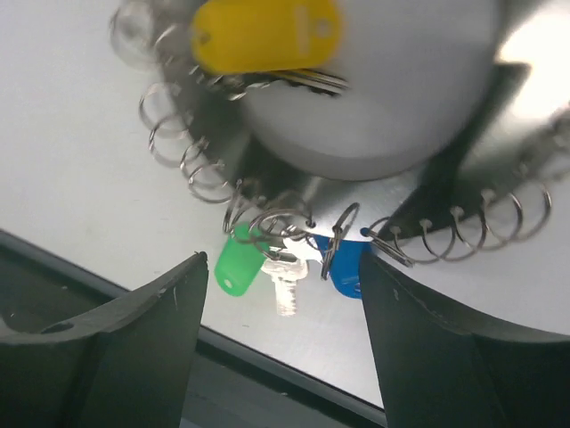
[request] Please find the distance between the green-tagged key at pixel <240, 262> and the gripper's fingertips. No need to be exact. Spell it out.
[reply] Three centimetres.
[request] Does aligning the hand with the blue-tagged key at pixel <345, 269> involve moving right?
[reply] Yes.
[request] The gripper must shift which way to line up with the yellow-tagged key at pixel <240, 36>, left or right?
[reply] Left.
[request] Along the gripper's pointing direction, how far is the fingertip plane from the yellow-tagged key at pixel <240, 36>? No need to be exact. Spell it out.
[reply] Three centimetres.
